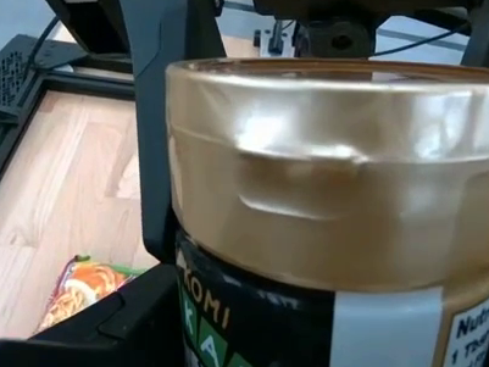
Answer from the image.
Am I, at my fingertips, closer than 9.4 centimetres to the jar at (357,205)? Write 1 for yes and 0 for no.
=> 1
